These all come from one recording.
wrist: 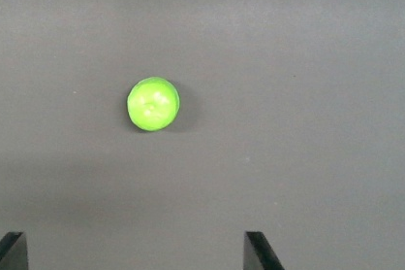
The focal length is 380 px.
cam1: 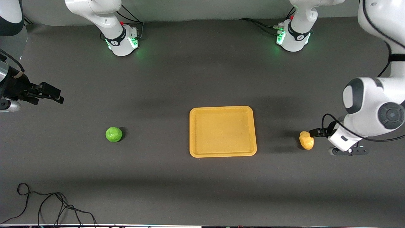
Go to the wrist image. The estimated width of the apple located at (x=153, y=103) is 0.08m.
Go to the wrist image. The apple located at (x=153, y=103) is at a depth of 0.52m.
